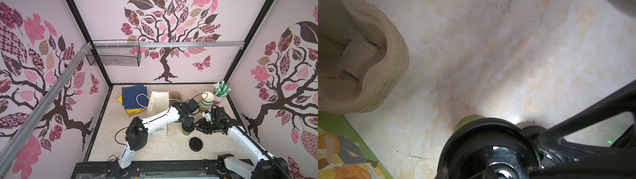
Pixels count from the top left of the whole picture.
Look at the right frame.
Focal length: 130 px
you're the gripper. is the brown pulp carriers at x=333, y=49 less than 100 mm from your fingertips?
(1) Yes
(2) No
(2)
